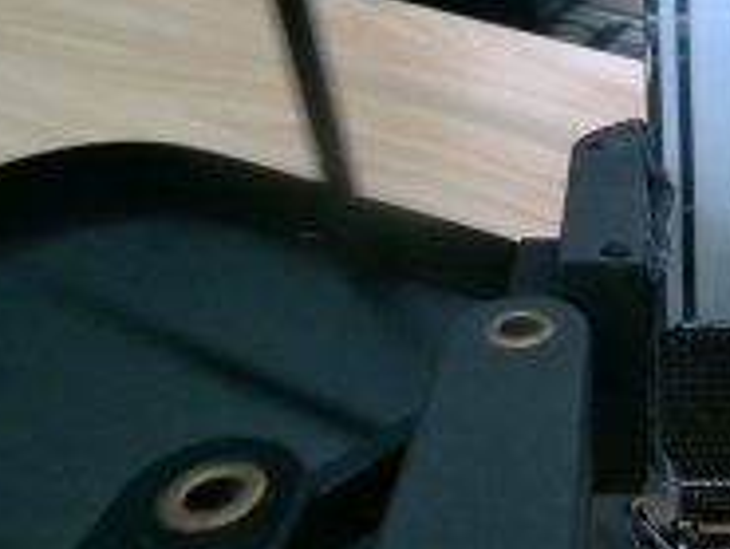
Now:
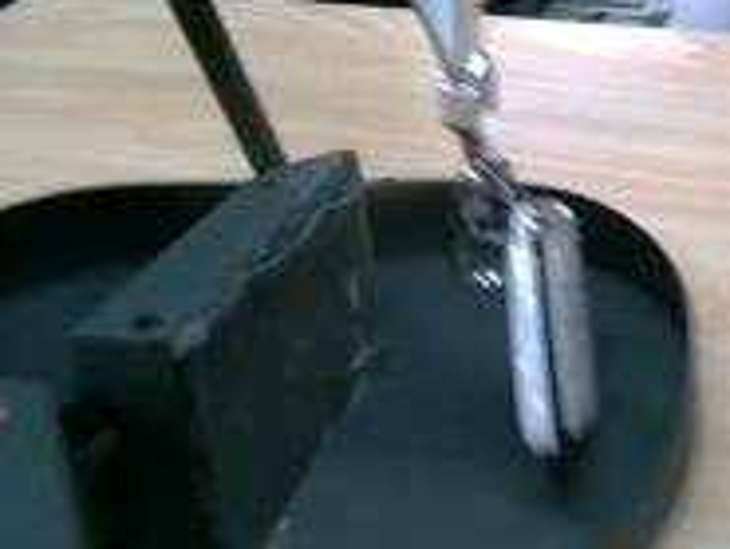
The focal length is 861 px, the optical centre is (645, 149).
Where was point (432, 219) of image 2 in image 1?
[487, 252]
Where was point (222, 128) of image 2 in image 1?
[286, 117]
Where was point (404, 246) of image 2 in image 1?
[453, 274]
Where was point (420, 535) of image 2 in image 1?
out of view
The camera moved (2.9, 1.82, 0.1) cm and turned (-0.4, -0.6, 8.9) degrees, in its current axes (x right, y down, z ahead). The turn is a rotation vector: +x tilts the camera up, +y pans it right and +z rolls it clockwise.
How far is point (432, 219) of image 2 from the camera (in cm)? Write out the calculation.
In image 1: (487, 252)
Lens distortion: small
Corrected for the turn = (487, 252) rotated by (0.4, 0.6, -8.9) degrees = (514, 268)
Disparity in x = 514 - 432 = 82 px
Pixels from centre = 514 - 645 = -131 px
Depth = (focal length * move right - pixels from centre * move ahead) / disparity = (861 * 2.9 - (-131) * 0.1) / 82 = (2496.9 - (-13.1)) / 82 = 2510 / 82 = 30.6 cm
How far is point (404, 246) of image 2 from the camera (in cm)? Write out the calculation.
In image 1: (453, 274)
Lens distortion: small
Corrected for the turn = (453, 274) rotated by (0.4, 0.6, -8.9) degrees = (484, 295)
Disparity in x = 484 - 404 = 80 px
Pixels from centre = 484 - 645 = -161 px
Depth = (focal length * move right - pixels from centre * move ahead) / disparity = (861 * 2.9 - (-161) * 0.1) / 80 = (2496.9 - (-16.1)) / 80 = 2513 / 80 = 31.4 cm
